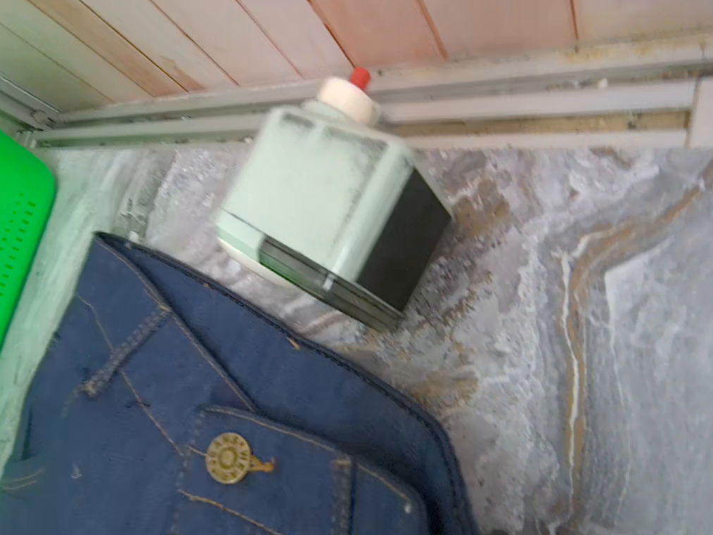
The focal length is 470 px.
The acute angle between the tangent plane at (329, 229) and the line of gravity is 88 degrees.
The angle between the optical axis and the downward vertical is 35 degrees.
